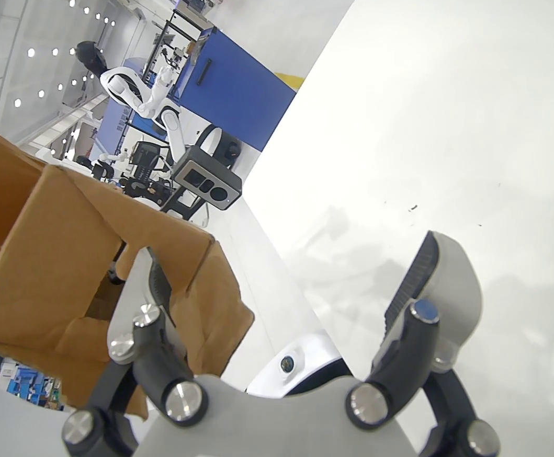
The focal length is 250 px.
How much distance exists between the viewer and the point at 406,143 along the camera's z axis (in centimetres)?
36.7

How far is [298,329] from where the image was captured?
1.344 m

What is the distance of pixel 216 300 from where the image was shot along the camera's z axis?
144 millimetres

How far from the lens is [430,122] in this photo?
0.348 meters

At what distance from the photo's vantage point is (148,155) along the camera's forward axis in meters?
3.491

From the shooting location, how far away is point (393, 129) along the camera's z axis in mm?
394

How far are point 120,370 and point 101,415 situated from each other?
0.015 m

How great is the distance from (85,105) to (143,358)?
7.343 m

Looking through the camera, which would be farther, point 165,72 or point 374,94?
point 165,72

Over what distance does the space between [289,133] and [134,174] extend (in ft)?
11.813

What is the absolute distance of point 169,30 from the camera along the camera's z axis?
160.78 inches

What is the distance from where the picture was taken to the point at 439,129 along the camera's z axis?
0.336 m

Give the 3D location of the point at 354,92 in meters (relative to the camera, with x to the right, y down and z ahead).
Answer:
(0.155, -0.262, 0.490)

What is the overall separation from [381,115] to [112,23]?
702.5cm

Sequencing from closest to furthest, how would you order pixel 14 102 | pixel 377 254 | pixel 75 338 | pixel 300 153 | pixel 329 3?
pixel 75 338 → pixel 377 254 → pixel 300 153 → pixel 329 3 → pixel 14 102

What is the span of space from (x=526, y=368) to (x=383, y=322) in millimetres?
133

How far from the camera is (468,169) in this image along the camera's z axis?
293mm

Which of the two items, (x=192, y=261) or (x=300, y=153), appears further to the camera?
(x=300, y=153)

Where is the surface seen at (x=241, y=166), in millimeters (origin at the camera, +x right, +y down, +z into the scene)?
(-313, -613, 2513)

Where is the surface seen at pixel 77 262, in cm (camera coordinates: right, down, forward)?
(-9.4, 1.6, 11.5)

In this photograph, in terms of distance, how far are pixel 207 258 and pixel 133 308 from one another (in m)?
0.060

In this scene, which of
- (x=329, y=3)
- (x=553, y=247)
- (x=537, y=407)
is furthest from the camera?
(x=329, y=3)

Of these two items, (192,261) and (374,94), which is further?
(374,94)
